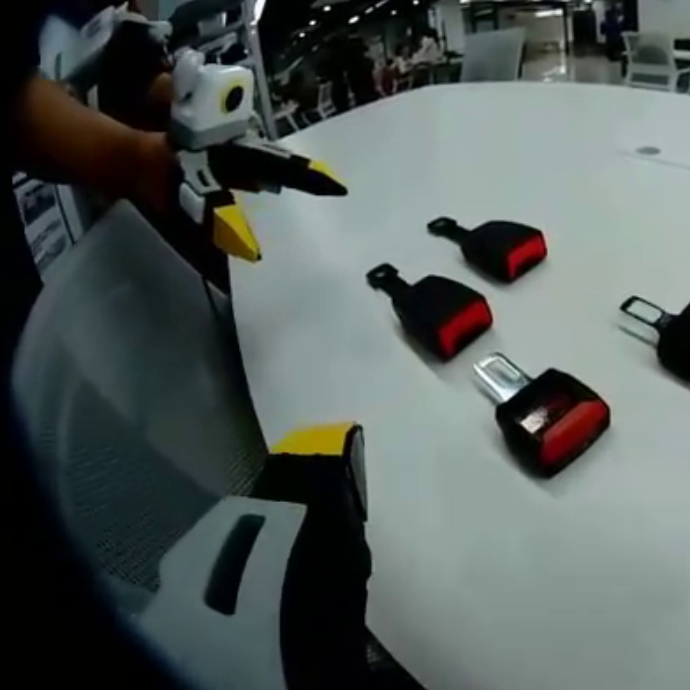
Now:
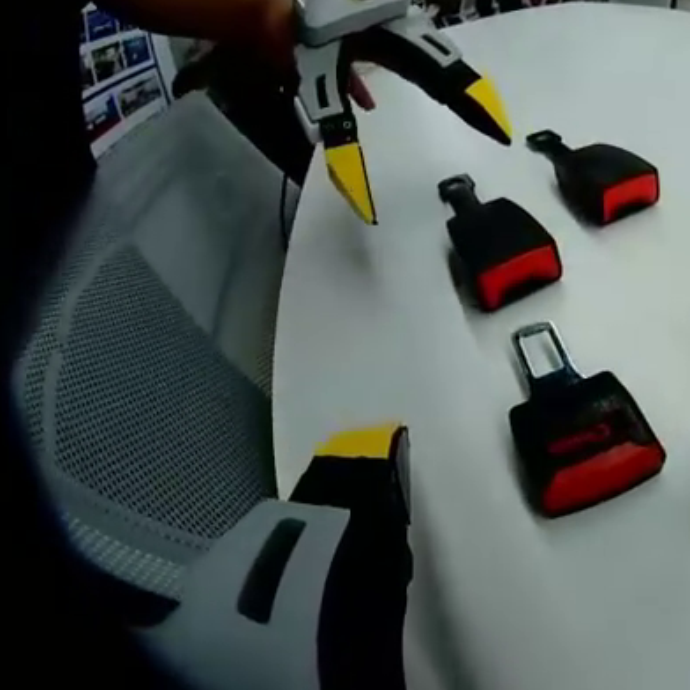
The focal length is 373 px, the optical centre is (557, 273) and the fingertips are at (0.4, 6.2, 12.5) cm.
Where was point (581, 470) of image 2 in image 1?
[557, 431]
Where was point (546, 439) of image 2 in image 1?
[524, 420]
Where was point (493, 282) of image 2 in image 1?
[447, 336]
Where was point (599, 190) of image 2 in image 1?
[501, 256]
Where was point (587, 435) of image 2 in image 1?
[553, 406]
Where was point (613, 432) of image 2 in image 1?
[569, 398]
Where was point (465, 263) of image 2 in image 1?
[416, 329]
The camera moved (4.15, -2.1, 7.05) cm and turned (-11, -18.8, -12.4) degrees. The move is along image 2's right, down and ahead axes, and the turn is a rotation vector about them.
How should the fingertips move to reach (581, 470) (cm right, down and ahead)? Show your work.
In image 1: (557, 431)
Lens distortion: too large to triangulate
Estimated depth ≈ 12.3 cm
Right of the camera ≈ 0.9 cm
Down from the camera ≈ 7.2 cm
Offset = (right, down, depth) - fingertips = (0.9, 7.2, 12.3) - (0.4, 6.2, 12.5) = (0.5, 1.0, -0.2) cm
Between the fingers? maybe
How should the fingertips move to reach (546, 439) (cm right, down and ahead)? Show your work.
In image 1: (524, 420)
Lens distortion: small
With the camera's turn undone = (524, 420) rotated by (11, 18.8, 12.4) degrees = (624, 347)
Disparity in y = 347 - 439 = -92 px
Pixels from centre = 347 - 273 = 74 px
Depth = (focal length × move down - pixels from centre × move ahead) / disparity = (373 × (-2.1) - 74 × 7.05) / (-92) = (-783.3 - 521.7) / (-92) = -1305 / (-92) = 14.2 cm
Right of the camera ≈ -0.5 cm
Down from the camera ≈ 6.7 cm
Offset = (right, down, depth) - fingertips = (-0.5, 6.7, 14.2) - (0.4, 6.2, 12.5) = (-0.9, 0.5, 1.7) cm
Between the fingers? no
